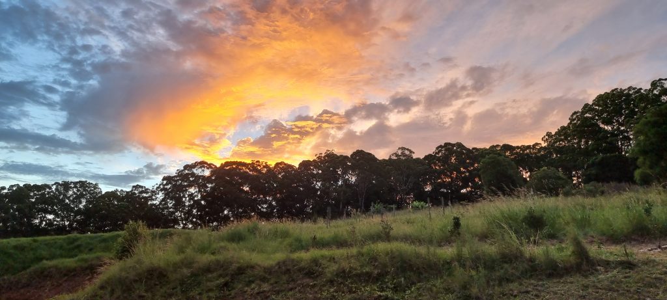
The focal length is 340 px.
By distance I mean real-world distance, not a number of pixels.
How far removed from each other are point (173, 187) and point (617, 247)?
159 ft

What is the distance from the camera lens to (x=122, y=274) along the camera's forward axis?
862cm

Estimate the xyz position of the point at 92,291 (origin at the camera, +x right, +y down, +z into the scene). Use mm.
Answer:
(-5922, 3484, 8414)

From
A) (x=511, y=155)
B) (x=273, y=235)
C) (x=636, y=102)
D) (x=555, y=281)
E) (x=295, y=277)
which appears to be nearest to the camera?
(x=555, y=281)

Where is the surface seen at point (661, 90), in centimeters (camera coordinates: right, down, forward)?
(3064, -560, 3203)

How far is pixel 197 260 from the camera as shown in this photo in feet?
28.8

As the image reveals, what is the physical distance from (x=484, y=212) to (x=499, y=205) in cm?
51

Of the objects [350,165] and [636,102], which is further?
[350,165]

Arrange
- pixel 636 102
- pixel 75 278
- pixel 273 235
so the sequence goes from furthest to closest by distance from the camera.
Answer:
pixel 636 102
pixel 75 278
pixel 273 235

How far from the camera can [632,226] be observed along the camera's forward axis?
8.20m

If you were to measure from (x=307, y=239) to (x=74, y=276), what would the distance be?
14.2 metres

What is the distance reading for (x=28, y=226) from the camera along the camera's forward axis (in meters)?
41.9

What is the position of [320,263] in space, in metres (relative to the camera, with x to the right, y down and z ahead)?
(-0.30, 2.55, 7.68)

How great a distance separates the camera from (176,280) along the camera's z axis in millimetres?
8125

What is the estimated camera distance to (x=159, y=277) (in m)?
8.45

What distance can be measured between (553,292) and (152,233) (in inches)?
560

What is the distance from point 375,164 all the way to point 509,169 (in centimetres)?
2048

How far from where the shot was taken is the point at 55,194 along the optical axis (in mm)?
45000

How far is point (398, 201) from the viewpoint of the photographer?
175 ft

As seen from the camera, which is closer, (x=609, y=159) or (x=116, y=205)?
(x=609, y=159)

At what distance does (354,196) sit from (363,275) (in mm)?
44928

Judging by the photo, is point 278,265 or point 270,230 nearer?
point 278,265

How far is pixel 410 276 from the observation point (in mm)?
6633
